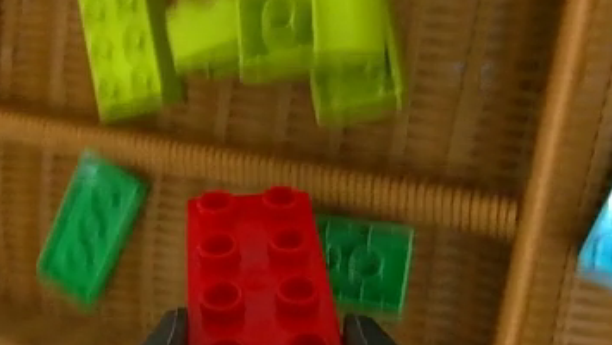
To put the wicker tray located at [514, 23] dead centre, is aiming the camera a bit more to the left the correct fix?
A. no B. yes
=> A.
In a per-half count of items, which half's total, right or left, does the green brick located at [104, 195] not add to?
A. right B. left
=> A.
